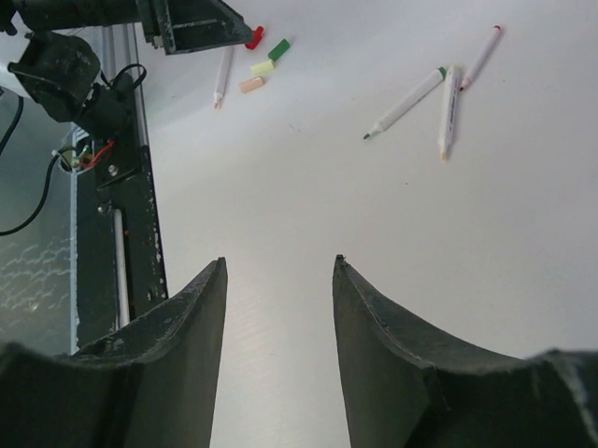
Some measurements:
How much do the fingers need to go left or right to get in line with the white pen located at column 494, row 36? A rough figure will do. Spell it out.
right twenty-two centimetres
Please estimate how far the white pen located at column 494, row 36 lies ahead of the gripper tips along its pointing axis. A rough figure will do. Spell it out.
thirty-four centimetres
